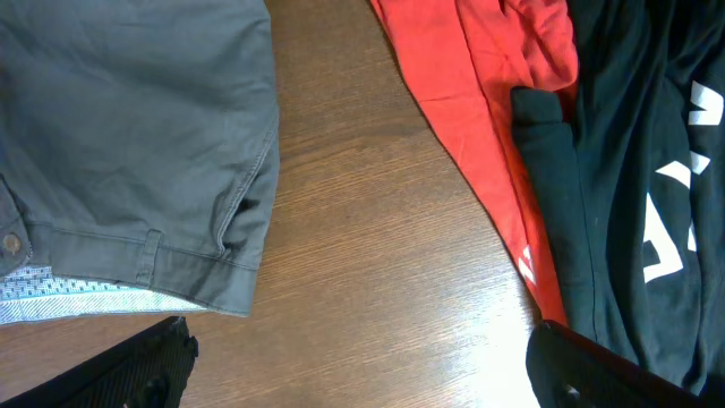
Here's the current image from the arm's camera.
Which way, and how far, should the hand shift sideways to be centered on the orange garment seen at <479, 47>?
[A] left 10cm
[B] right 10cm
[B]
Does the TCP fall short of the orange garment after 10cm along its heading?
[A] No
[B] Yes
[B]
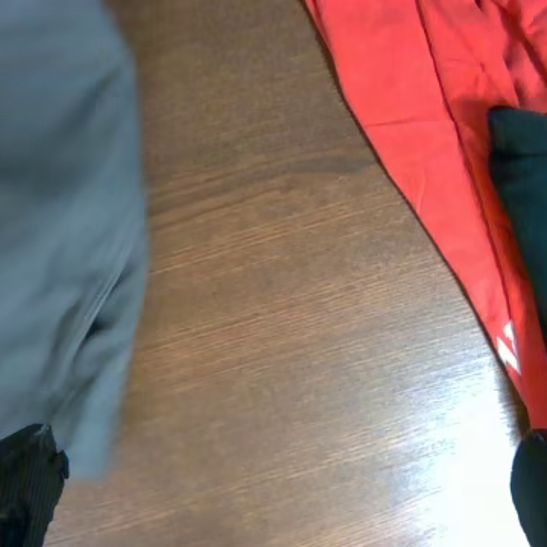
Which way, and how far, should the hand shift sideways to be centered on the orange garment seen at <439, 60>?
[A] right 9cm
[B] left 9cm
[A]
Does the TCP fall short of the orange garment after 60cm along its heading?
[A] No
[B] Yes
[A]
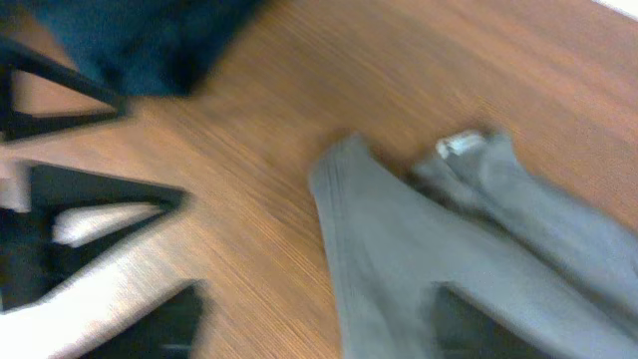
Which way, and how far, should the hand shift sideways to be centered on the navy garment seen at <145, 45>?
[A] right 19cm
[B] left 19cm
[B]
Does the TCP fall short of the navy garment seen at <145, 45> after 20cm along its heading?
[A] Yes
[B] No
[A]
